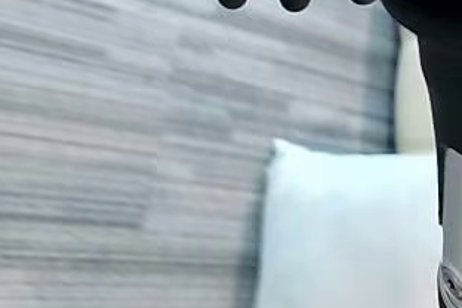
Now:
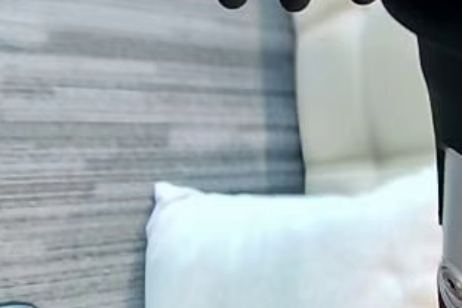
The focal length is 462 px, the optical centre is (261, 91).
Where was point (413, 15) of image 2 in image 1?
on the gripper
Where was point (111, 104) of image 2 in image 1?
[251, 70]
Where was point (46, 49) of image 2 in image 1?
[209, 17]
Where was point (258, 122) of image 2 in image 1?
[359, 108]
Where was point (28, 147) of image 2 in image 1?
[188, 91]
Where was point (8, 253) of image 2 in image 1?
[165, 171]
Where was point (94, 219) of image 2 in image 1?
[228, 159]
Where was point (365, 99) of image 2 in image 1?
out of view
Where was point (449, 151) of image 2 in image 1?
on the gripper
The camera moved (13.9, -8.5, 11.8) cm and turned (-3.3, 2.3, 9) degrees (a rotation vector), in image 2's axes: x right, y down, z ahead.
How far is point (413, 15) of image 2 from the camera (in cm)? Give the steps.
Match in image 1: it moves with the camera, so can't triangulate
Estimated depth: about 6.1 cm
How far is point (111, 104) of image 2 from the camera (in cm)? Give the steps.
Match in image 1: (251, 70)
Lens distortion: small
With the camera's turn undone = (251, 70) rotated by (3.3, -2.3, -9) degrees = (227, 47)
Parallax in x = 227 - 111 = 116 px
Pixels from centre = 227 - 261 = -34 px
Depth = (focal length * move right - pixels from centre * move ahead) / parallax = (462 * 13.9 - (-34) * 11.8) / 116 = (6421.8 - (-401.2)) / 116 = 6823 / 116 = 58.8 cm
